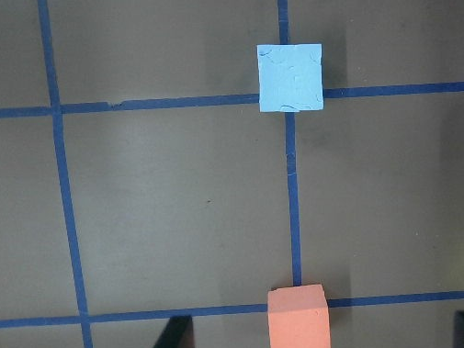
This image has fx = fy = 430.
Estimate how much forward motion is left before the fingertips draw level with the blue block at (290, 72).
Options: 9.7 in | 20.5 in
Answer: 9.7 in
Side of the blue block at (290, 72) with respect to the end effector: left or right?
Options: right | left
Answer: left
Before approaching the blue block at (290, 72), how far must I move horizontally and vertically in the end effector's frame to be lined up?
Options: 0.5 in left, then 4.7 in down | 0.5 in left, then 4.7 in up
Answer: 0.5 in left, then 4.7 in up
